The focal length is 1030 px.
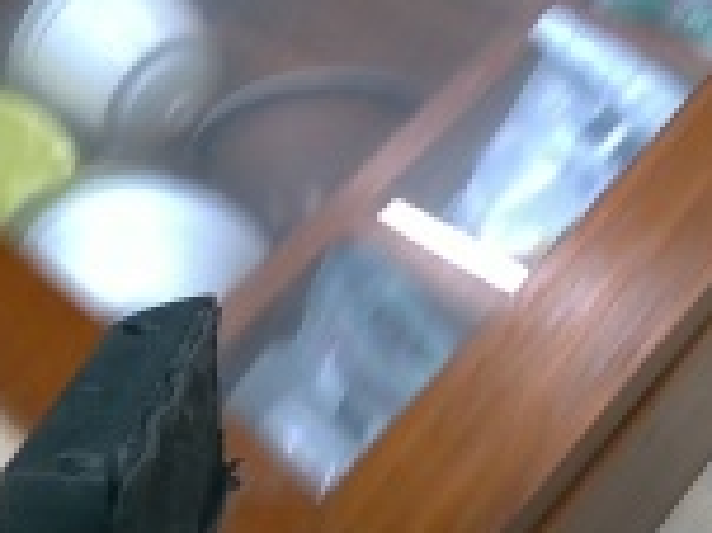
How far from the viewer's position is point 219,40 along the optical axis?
0.223 metres

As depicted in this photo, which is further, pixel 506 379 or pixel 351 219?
pixel 351 219

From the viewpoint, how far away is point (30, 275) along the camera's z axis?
17.5 cm

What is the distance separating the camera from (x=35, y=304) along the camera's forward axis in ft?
0.561

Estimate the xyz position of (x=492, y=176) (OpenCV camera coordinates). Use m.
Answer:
(0.024, -0.016, 0.179)

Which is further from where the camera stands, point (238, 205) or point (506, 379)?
point (238, 205)

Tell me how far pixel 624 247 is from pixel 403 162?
4.9 centimetres

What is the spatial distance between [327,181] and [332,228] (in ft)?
0.041

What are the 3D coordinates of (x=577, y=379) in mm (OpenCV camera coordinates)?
(31, 16, 141)

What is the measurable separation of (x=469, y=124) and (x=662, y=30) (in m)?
0.041

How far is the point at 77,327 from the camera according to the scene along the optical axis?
0.167m

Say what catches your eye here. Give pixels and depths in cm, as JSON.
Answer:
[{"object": "box", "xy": [709, 186], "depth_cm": 15.6}]

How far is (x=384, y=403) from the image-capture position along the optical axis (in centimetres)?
15.1

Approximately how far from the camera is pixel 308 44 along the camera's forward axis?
0.215 meters

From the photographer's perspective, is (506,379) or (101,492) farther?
(506,379)

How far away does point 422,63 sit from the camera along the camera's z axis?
0.202 m

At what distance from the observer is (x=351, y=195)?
0.184 m

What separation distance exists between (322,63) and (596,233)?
0.078 meters
